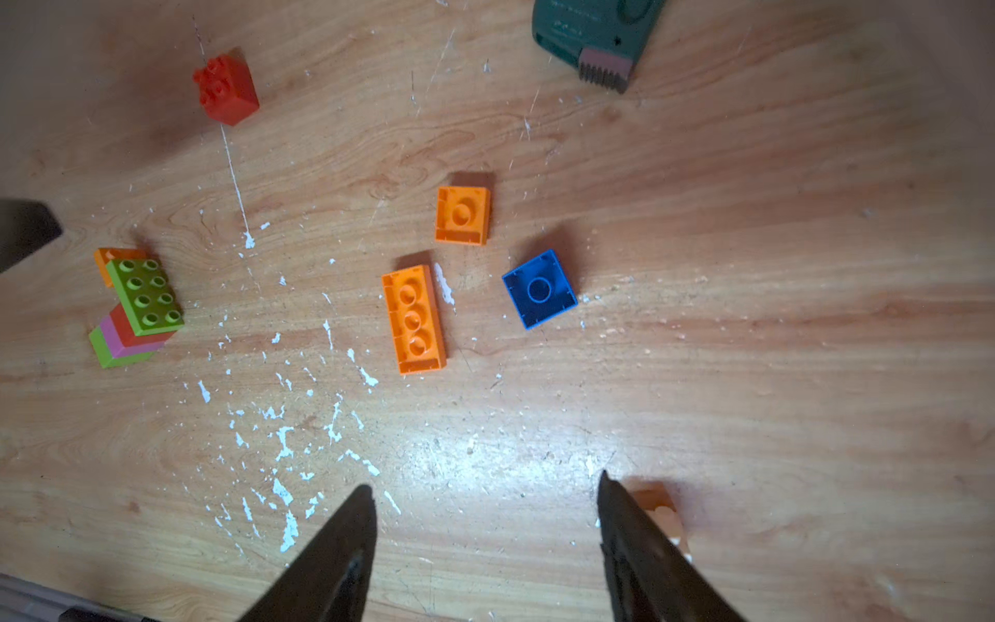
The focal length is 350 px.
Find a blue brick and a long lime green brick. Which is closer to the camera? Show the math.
Blue brick: at (537, 283), depth: about 19.6 cm
Long lime green brick: at (140, 279), depth: about 30.0 cm
Comparison: 19.6 < 30.0
Closer: blue brick
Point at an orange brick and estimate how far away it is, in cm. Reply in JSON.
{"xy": [409, 292], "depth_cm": 23.2}
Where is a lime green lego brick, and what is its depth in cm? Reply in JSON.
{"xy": [98, 342], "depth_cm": 30.6}
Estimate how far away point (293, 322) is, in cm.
27.6
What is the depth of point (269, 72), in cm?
26.3
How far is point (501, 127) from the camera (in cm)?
21.3
